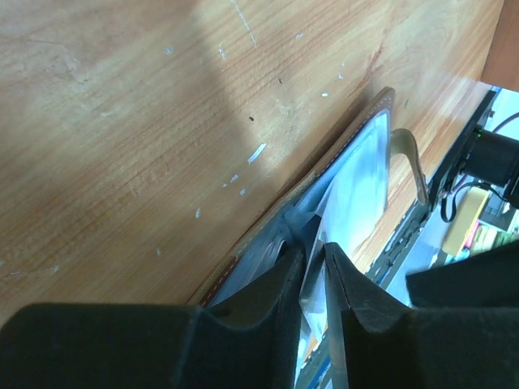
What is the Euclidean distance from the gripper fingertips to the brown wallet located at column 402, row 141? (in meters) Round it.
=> 0.10
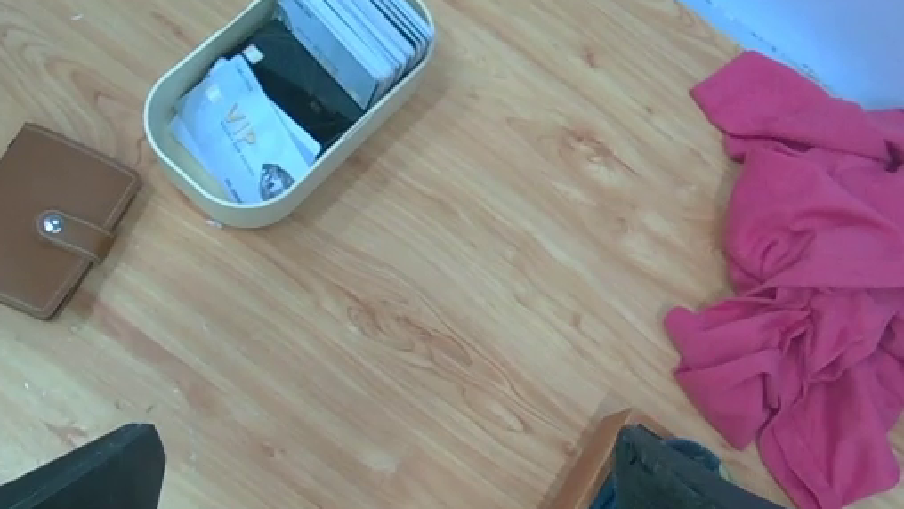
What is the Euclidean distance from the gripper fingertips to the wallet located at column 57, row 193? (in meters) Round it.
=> 0.37
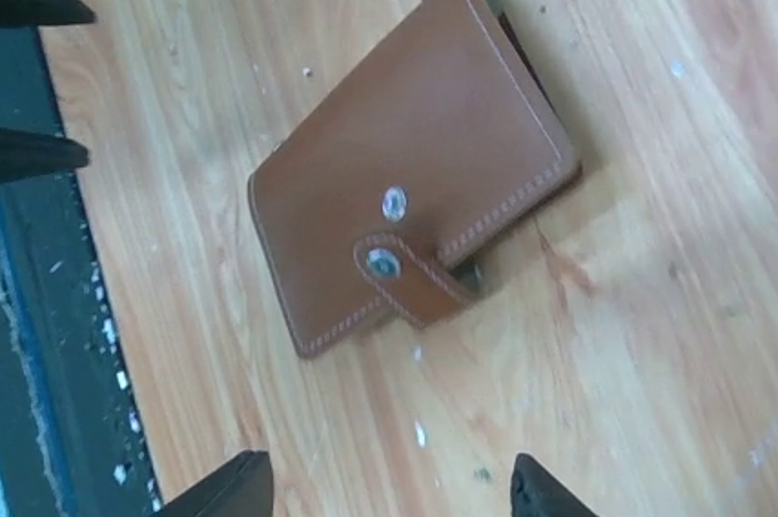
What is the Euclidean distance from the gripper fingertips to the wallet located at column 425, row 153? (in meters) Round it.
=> 0.11
